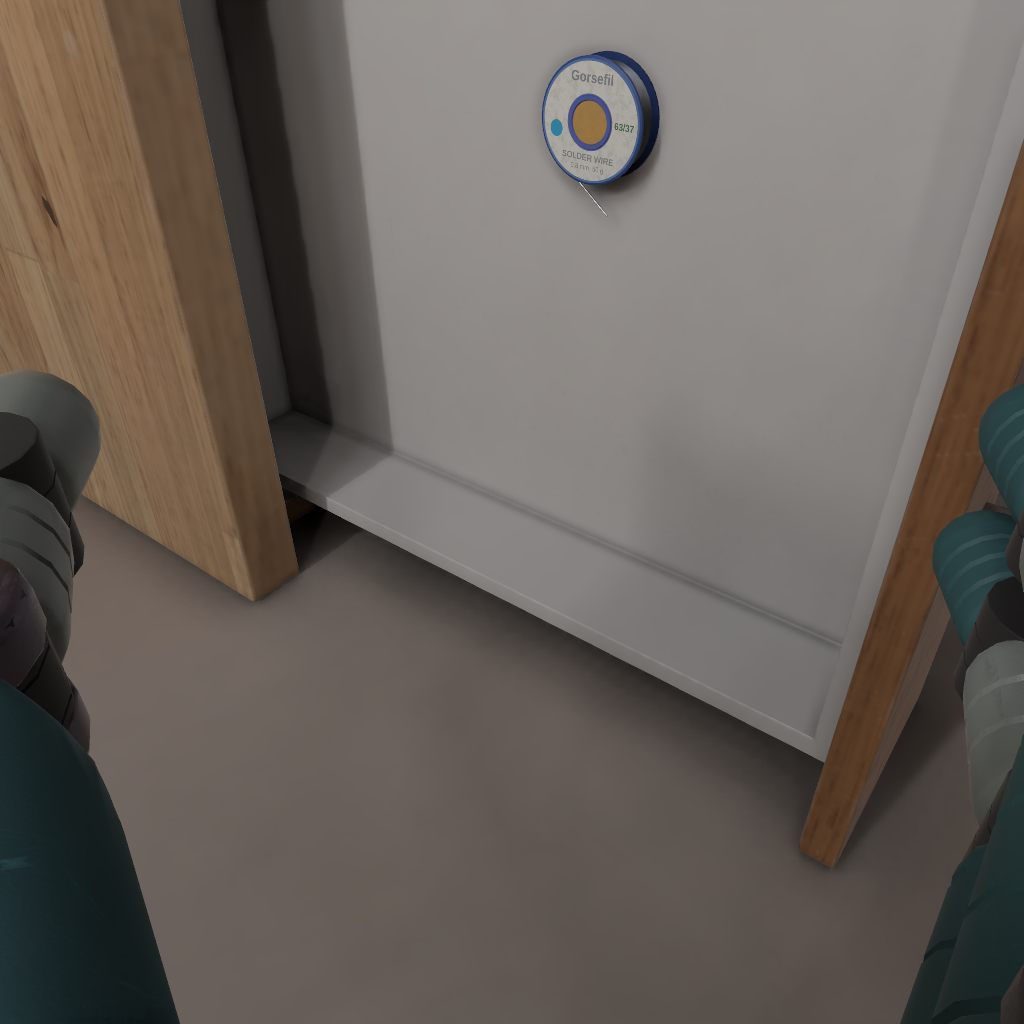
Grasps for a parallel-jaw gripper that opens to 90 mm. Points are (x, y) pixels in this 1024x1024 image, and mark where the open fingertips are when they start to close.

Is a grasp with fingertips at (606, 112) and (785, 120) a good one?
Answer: No

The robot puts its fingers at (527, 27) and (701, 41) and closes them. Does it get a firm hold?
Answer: No

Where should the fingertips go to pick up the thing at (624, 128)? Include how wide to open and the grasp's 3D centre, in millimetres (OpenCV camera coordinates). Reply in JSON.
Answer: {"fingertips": [[584, 26], [624, 200]], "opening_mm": 76, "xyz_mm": [43, -182, 389]}

